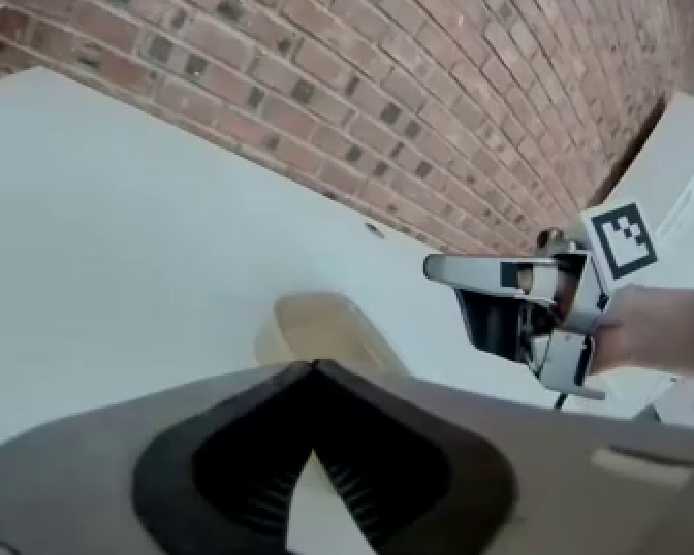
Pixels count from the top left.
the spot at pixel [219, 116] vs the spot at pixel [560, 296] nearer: The spot at pixel [560, 296].
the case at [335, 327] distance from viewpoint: 0.303 m.
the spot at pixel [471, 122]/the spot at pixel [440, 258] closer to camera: The spot at pixel [440, 258].
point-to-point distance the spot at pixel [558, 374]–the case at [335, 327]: 0.197 m.
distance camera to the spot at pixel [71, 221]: 0.210 m.
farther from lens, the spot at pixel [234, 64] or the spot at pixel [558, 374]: The spot at pixel [234, 64].
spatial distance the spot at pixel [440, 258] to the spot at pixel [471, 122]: 0.615 m.
